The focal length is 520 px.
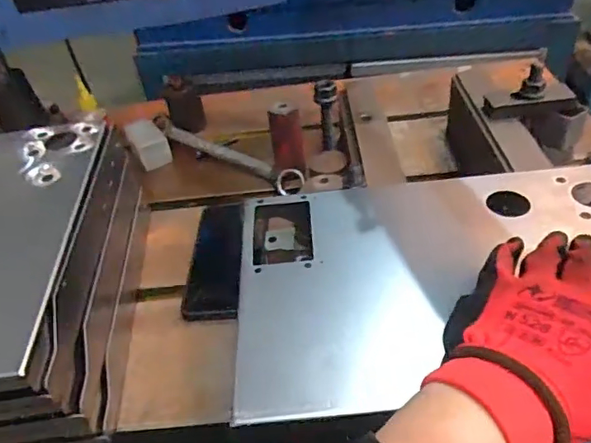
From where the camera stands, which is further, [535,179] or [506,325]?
[535,179]

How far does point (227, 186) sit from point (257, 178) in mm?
40

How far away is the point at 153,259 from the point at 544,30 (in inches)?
39.63

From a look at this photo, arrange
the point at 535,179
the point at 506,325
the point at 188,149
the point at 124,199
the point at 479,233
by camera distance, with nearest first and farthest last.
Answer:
the point at 506,325 < the point at 479,233 < the point at 535,179 < the point at 124,199 < the point at 188,149

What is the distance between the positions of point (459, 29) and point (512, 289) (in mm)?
1071

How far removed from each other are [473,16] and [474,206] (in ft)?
3.10

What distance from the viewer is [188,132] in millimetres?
749

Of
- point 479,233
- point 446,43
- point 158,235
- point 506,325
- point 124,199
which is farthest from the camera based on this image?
point 446,43

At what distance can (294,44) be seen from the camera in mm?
1298

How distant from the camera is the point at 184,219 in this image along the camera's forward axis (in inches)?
24.79

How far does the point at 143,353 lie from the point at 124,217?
140 millimetres

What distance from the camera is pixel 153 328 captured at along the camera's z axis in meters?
0.51

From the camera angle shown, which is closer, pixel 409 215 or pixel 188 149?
pixel 409 215

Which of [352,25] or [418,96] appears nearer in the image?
[418,96]

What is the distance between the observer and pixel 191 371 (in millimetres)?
476

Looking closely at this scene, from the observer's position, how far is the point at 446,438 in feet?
0.74

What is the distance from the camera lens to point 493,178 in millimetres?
431

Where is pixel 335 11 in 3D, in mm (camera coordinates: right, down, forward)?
(95, -493, 1237)

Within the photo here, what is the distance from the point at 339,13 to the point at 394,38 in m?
0.14

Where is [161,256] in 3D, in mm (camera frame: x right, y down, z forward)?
(-151, 40, 587)

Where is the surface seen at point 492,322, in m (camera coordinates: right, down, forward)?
(0.103, 0.053, 0.270)

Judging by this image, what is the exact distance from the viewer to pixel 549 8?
1116mm

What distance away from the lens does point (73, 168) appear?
1.627 feet
